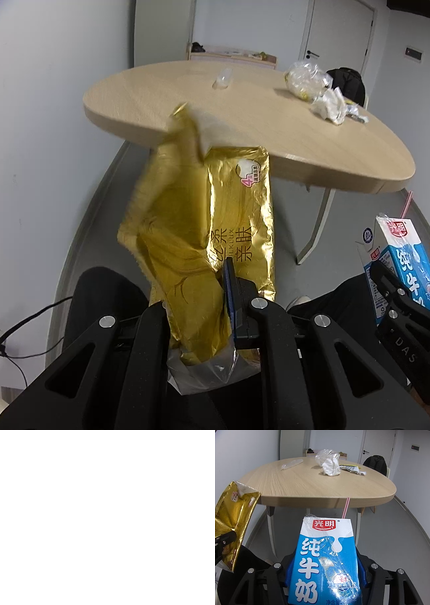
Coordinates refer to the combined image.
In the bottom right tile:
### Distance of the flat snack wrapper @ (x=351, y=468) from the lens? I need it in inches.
Roughly 13.1 in from the viewpoint.

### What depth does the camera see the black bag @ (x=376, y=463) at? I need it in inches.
Approximately 34.1 in.

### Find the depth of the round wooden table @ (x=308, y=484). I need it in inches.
Looks like 7.9 in.

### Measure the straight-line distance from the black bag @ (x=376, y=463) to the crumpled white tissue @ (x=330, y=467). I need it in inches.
Around 38.9 in.

